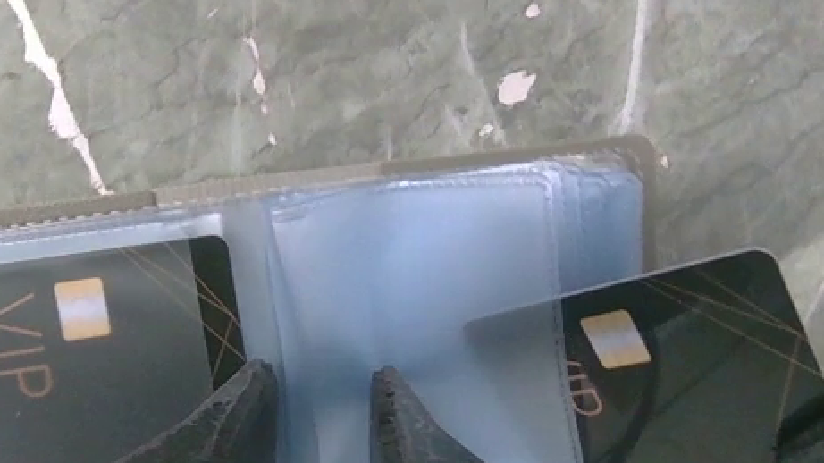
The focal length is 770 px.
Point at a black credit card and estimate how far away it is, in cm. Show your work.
Location: (694, 376)
Edge pixels: (578, 428), (819, 370)
Span in pixels = sqrt((819 - 578)^2 + (428 - 370)^2) = 248 px
Real span: about 3.8 cm
Depth = focal length * real span / span in pixels = 770 * 3.8 / 248 = 11.8 cm
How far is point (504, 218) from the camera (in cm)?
14.7
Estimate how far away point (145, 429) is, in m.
0.146
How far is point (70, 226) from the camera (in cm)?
14.3
